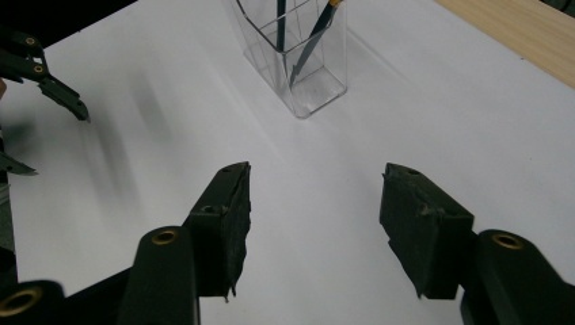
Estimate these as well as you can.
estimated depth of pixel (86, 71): 381 mm
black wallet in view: No
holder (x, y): (299, 61)
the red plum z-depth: Not visible
